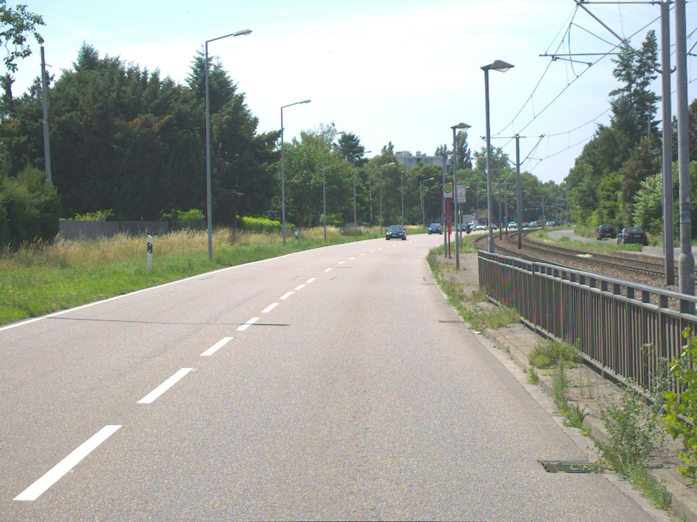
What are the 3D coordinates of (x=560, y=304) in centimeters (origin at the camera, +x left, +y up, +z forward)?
(-255, -52, 1791)

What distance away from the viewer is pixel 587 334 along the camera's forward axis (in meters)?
15.6

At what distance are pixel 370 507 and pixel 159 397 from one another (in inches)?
199

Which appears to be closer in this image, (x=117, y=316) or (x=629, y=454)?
(x=629, y=454)

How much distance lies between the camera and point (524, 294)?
2292 centimetres

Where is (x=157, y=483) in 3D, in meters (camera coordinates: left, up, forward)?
(1.11, -1.28, 8.68)

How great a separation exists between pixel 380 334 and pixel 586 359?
525 centimetres

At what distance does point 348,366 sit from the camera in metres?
15.5

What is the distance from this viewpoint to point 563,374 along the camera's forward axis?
1404 cm

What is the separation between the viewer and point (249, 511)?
7801 mm

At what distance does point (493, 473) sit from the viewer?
29.9 ft

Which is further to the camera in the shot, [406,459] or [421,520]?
[406,459]

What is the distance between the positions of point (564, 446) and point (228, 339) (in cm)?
893

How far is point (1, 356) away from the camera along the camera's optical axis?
16.6 m

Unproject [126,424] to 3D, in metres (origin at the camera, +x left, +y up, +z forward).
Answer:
(1.64, -1.21, 11.07)

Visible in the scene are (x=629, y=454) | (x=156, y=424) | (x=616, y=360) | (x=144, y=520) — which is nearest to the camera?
(x=144, y=520)

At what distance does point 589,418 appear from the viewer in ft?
37.2

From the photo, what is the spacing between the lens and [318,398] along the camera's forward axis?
12830 millimetres

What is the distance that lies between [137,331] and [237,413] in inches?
338

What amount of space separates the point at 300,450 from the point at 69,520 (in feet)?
8.67

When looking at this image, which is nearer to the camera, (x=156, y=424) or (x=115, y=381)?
(x=156, y=424)

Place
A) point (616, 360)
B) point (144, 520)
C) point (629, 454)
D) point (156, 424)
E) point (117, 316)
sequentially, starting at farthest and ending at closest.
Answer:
point (117, 316), point (616, 360), point (156, 424), point (629, 454), point (144, 520)

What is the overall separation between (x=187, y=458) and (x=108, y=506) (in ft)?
5.60
